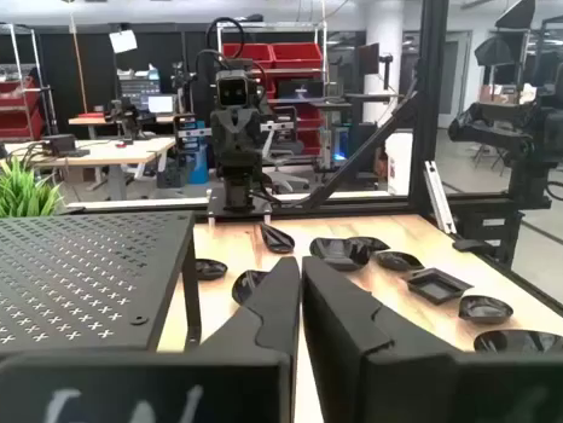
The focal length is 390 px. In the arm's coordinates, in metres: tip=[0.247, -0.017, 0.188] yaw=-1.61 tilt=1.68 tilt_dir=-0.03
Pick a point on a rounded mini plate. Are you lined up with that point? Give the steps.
Rounded mini plate: pixel (483, 309)
Going straight down, the gripper lands: below the image
Offset right in the image ≈ 0.228 m
Offset up in the image ≈ 0.290 m
Image right, in the arm's axes = (cos(yaw), sin(yaw)) = (cos(-1.61), sin(-1.61)) = (-0.039, -0.999)
Image up, in the arm's axes = (-sin(yaw), cos(yaw)) = (0.999, -0.039)
Move = offset right * image right + offset up * image up = 0.228 * (-0.039, -0.999) + 0.290 * (0.999, -0.039) = (0.281, -0.239) m
New position = tip + move = (0.247, -0.017) + (0.281, -0.239) = (0.528, -0.256) m
Length of the move = sqrt(0.281^2 + (-0.239)^2) = 0.369 m
Lined up (within 0.02 m)? 0.369 >= 0.02, so no
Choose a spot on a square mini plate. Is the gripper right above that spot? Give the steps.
Square mini plate: pixel (433, 284)
Going straight down, the gripper lands: below the image
Offset right in the image ≈ 0.200 m
Offset up in the image ≈ 0.361 m
Image right, in the arm's axes = (cos(yaw), sin(yaw)) = (cos(-1.61), sin(-1.61)) = (-0.039, -0.999)
Image up, in the arm's axes = (-sin(yaw), cos(yaw)) = (0.999, -0.039)
Move = offset right * image right + offset up * image up = 0.200 * (-0.039, -0.999) + 0.361 * (0.999, -0.039) = (0.353, -0.214) m
New position = tip + move = (0.247, -0.017) + (0.353, -0.214) = (0.600, -0.231) m
Length of the move = sqrt(0.353^2 + (-0.214)^2) = 0.413 m
Lined up (within 0.02 m)? 0.413 >= 0.02, so no
